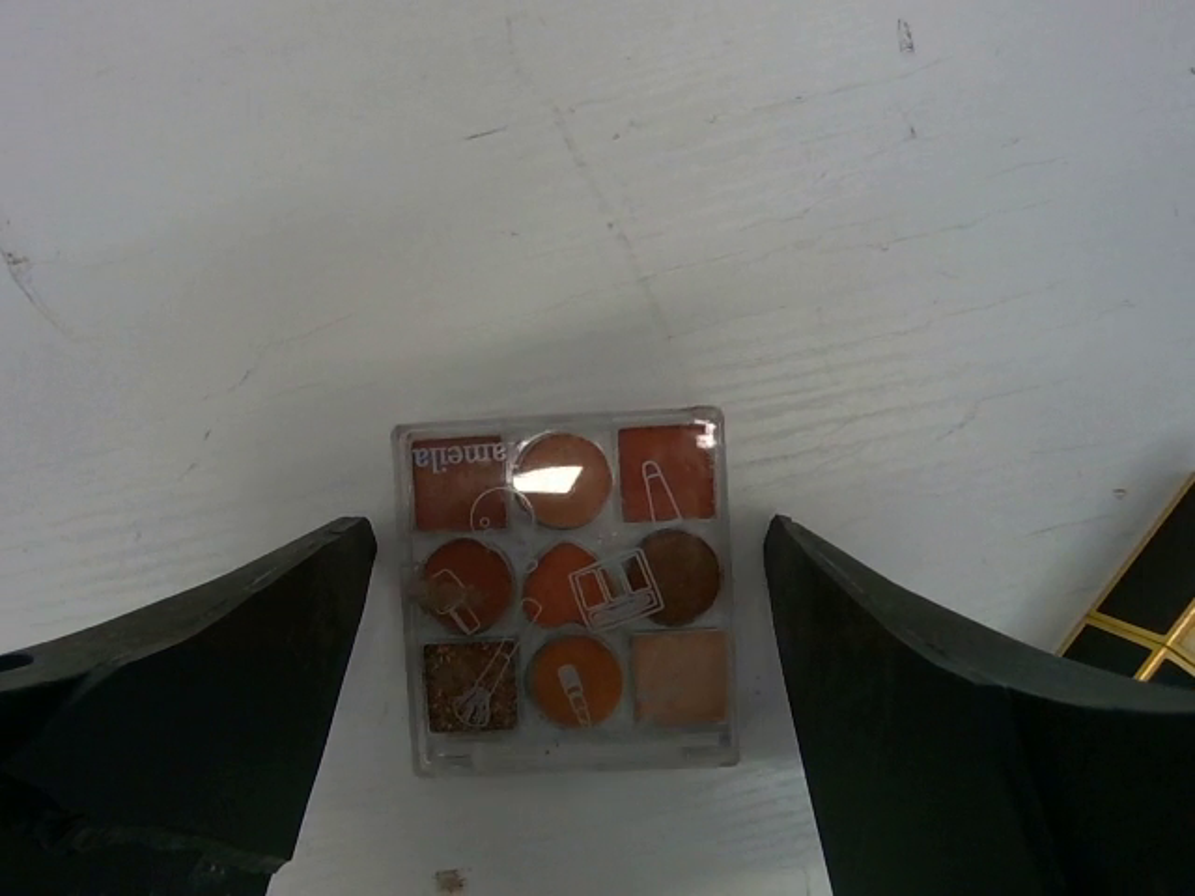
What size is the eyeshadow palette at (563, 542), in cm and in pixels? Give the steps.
True size ≈ 7.2 cm
Opposite edges: (557, 417), (575, 767)
Size in pixels = √((575 - 557)² + (767 - 417)²) = 350 px
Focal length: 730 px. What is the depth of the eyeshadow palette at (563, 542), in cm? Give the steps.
Distance = focal length · true size / size in pixels = 730 · 7.2 / 350 = 15.0 cm
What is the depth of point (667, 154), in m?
0.148
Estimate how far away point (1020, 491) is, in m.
0.148
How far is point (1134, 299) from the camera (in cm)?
14.6
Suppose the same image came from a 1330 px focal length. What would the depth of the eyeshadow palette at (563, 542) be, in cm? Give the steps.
Distance = focal length · true size / size in pixels = 1330 · 7.2 / 350 = 27.4 cm
